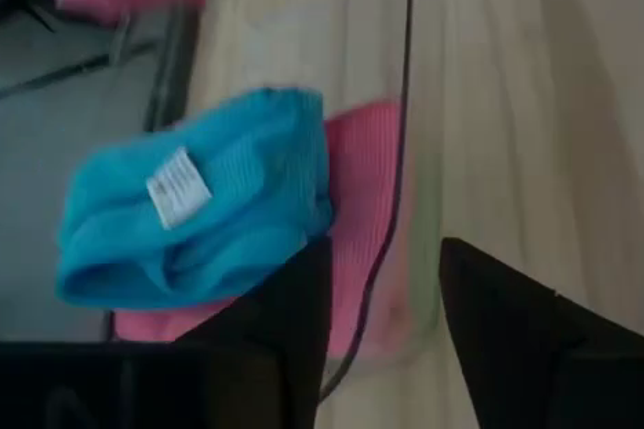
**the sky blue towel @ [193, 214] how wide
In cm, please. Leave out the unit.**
6.4

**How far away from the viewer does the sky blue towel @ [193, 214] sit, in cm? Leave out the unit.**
15.5

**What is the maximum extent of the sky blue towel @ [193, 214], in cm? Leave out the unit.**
10.1

